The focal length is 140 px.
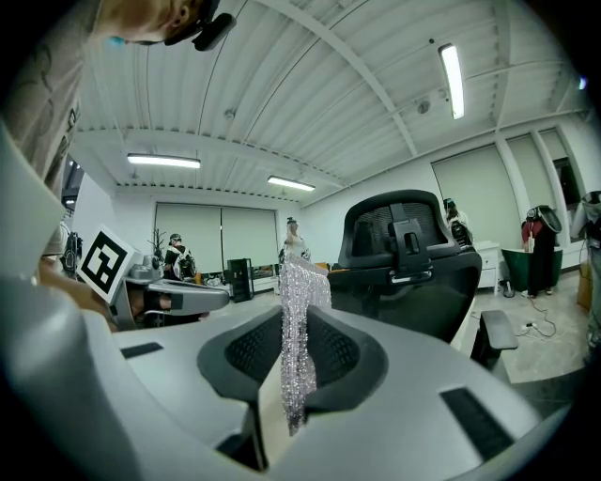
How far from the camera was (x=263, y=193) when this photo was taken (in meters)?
4.036

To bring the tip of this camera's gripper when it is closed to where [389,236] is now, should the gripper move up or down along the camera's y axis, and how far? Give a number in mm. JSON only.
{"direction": "up", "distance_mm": 55}

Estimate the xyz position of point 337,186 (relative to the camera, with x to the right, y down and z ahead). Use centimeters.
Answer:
(103.2, -133.4, 354.4)

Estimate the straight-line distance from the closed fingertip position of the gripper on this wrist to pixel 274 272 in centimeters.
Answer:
455.0

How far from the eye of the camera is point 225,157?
2.267 meters

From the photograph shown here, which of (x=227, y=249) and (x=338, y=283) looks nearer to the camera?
(x=338, y=283)

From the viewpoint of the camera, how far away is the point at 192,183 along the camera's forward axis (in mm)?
2872

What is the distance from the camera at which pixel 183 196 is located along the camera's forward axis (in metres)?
2.935

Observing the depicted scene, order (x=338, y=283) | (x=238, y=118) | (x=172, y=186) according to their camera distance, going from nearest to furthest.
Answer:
(x=338, y=283)
(x=238, y=118)
(x=172, y=186)

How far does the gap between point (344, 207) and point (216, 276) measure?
3987 millimetres

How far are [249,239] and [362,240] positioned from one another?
4.043m

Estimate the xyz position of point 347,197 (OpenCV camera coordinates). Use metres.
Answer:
(1.363, -1.084, 3.709)

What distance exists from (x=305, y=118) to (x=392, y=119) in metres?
1.359

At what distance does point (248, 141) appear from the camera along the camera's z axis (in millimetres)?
1966

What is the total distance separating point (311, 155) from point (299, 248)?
1826 mm

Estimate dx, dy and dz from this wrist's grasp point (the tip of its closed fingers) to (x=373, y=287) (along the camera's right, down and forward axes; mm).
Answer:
(205, 79, 231)

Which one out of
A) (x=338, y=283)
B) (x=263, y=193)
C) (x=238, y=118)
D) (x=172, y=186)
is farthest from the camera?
(x=263, y=193)

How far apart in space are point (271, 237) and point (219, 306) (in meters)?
4.418

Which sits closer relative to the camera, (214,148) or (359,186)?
(214,148)

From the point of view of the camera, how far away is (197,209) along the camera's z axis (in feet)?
10.735

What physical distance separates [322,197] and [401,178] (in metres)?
2.272

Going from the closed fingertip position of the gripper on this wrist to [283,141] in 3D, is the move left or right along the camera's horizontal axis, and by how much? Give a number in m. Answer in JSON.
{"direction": "left", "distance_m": 0.247}

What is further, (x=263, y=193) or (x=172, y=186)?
(x=263, y=193)

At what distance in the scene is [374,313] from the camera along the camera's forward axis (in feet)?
1.160

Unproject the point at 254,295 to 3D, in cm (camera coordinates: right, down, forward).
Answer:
(-118.8, 156.6, 354.9)

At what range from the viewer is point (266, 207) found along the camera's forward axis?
4.327 metres

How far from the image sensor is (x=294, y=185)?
9.780ft
